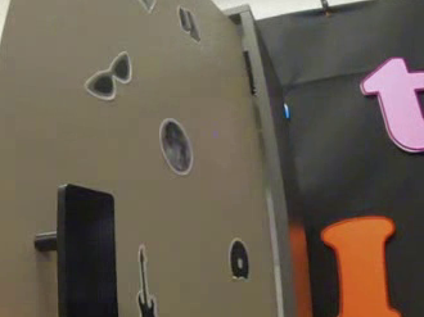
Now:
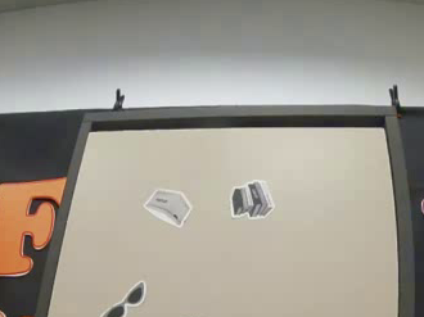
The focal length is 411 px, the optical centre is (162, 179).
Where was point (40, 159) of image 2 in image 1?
hidden
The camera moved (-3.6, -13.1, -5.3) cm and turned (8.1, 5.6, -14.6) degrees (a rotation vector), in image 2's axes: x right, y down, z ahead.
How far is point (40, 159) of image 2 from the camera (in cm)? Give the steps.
Match in image 1: hidden, so can't triangulate
Depth by eye ≈ 90.3 cm
